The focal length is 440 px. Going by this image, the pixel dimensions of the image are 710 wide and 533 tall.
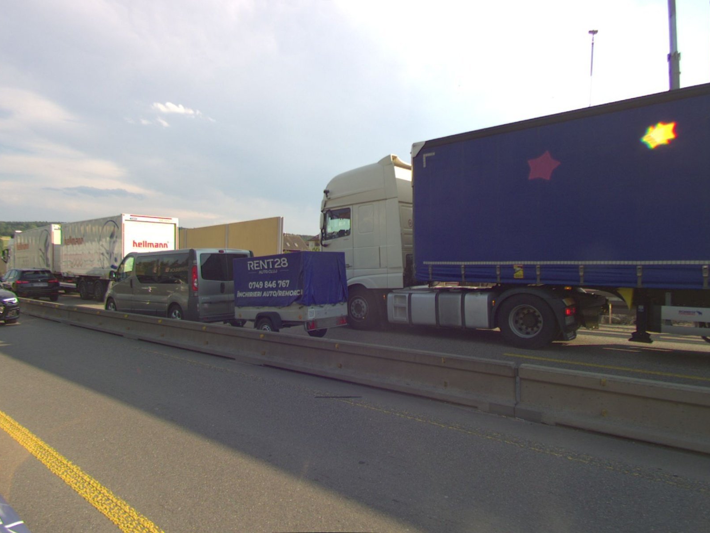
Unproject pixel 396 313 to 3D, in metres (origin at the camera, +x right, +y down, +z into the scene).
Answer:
(0.90, 1.02, 9.87)

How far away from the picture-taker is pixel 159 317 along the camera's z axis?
10070 millimetres

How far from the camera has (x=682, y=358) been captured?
6.97 meters

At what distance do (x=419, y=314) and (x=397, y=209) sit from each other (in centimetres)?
225

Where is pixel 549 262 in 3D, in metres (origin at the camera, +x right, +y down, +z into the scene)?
(3.34, -0.07, 7.83)

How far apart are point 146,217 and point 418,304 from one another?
1392 centimetres

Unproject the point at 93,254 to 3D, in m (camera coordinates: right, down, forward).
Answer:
(-12.15, -0.54, 19.88)

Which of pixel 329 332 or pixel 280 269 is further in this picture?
pixel 329 332

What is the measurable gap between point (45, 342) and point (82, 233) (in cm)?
1388

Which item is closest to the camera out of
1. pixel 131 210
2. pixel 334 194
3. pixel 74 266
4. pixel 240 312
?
pixel 240 312

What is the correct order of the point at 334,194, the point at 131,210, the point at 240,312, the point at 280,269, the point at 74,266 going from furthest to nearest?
the point at 74,266
the point at 131,210
the point at 334,194
the point at 240,312
the point at 280,269

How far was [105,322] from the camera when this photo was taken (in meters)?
10.1

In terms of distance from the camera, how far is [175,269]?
1001 cm

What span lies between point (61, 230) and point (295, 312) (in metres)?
20.0

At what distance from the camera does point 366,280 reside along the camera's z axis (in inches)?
319

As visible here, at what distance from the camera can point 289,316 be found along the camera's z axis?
7661 millimetres

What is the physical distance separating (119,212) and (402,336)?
1405cm

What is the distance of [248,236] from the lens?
26351 mm

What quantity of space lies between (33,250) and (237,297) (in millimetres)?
23018

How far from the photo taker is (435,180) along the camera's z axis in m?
9.13

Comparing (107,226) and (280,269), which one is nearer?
(280,269)

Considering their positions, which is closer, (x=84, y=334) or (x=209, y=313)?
(x=209, y=313)

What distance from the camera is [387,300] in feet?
31.9
